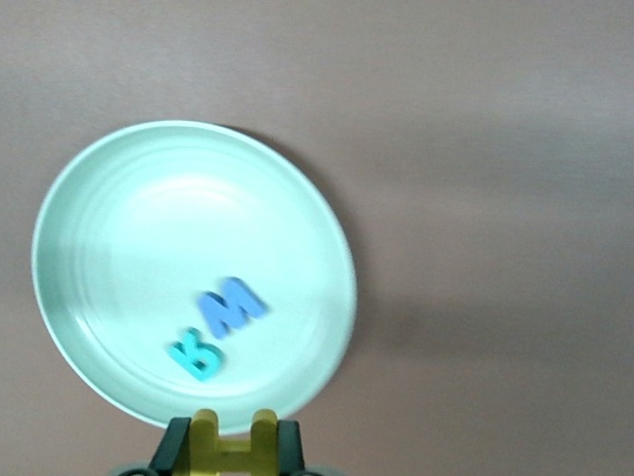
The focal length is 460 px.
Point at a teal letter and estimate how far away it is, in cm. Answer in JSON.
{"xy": [195, 353], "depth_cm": 30.5}
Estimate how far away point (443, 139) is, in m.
0.248
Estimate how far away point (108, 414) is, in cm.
34.6
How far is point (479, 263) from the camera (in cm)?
26.7
